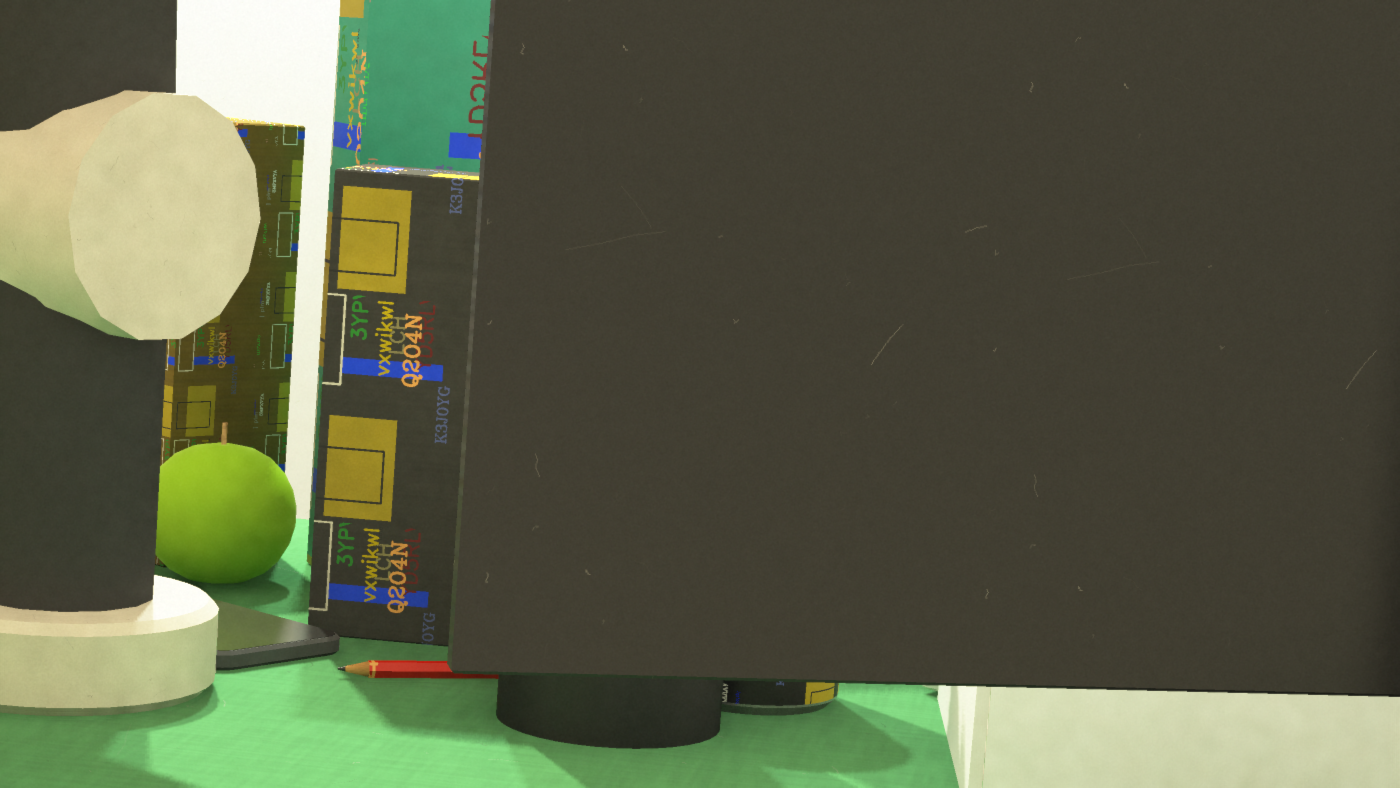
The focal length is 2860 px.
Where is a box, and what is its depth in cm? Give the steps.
Position in the image: (392, 402)
Opposite edges: (376, 639), (407, 167)
Apparent size = √((407 − 376)² + (639 − 167)²) = 473 px
Real size ≈ 20.4 cm
Distance = focal length × real size / apparent size = 2860 × 20.4 / 473 = 123.3 cm
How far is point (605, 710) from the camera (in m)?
1.077
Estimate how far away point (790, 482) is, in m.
0.764
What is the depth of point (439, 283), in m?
1.219
